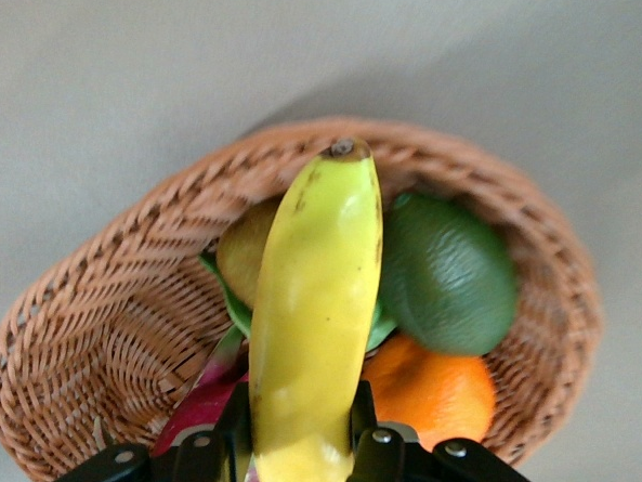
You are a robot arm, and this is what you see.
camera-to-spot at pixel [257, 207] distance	8.1 inches
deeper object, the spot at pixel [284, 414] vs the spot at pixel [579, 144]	the spot at pixel [579, 144]
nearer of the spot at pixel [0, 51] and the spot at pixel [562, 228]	the spot at pixel [562, 228]
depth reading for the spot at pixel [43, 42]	8.6 inches
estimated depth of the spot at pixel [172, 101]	8.9 inches
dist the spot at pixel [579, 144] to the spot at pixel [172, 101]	8.7 inches
